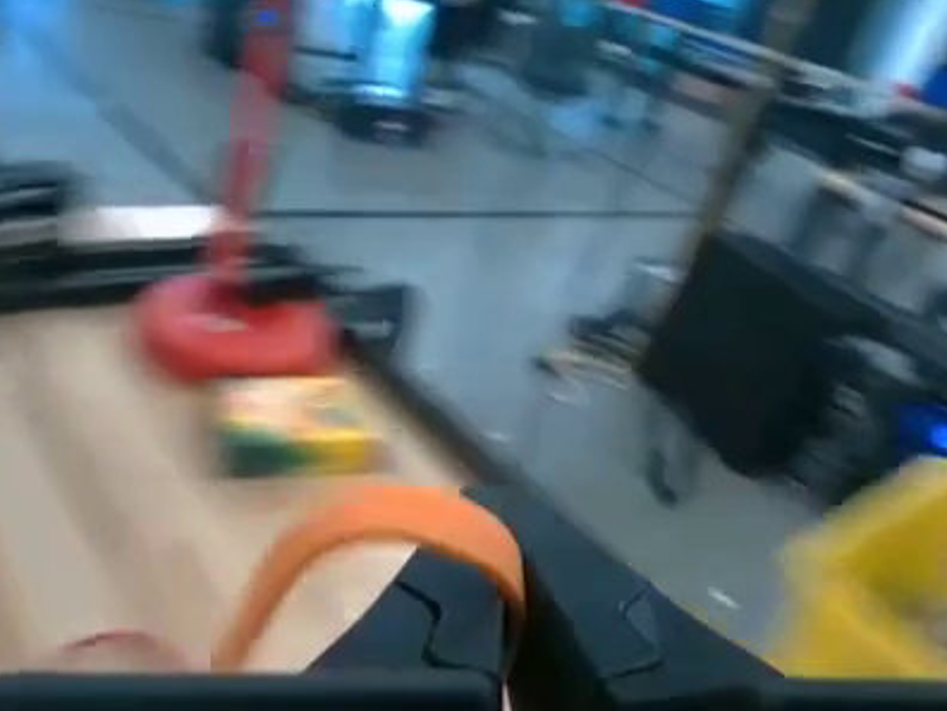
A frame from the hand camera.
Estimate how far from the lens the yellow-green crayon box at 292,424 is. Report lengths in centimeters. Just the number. 49.6
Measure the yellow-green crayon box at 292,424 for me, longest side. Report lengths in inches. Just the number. 4.1
